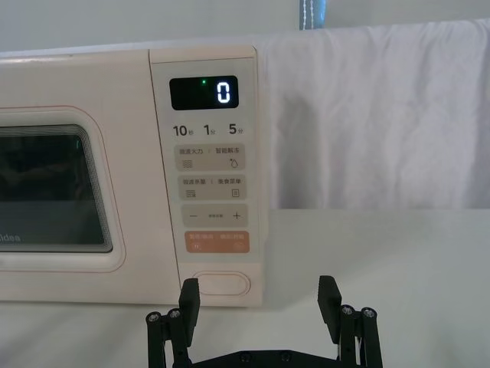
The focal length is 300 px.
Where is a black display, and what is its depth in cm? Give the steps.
Position in the image: (200, 92)
Edge pixels: (171, 94), (237, 91)
Span in pixels = sqrt((237 - 171)^2 + (94 - 91)^2) = 66 px
Real span ≈ 5.1 cm
Depth = focal length * real span / span in pixels = 300 * 5.1 / 66 = 23.2 cm
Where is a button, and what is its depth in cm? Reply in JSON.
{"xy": [215, 283], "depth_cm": 29.2}
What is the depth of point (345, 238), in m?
0.439
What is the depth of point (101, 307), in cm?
32.2
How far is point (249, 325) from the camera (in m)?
0.295
